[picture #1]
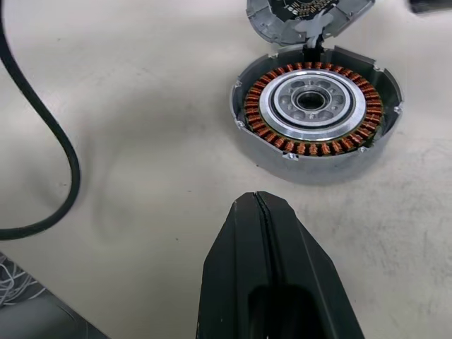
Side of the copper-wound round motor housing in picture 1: right.
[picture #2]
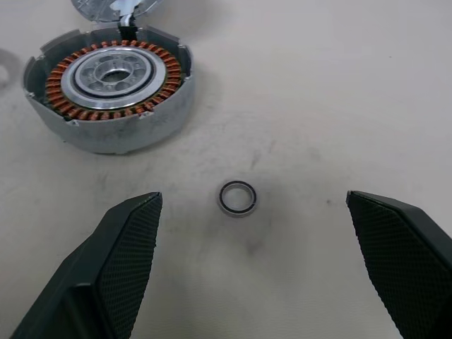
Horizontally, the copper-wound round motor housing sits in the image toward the left.
